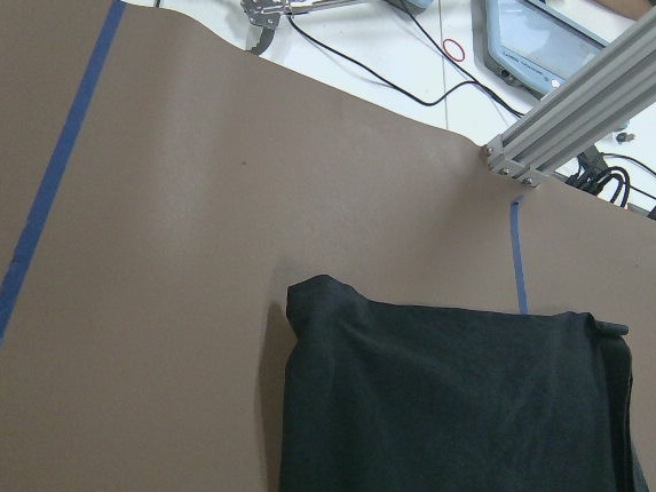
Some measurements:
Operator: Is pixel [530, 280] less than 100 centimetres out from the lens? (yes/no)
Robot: yes
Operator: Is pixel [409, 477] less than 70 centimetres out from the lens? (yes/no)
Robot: yes
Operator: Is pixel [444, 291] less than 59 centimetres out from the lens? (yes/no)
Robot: yes
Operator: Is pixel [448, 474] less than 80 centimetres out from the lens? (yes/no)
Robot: yes
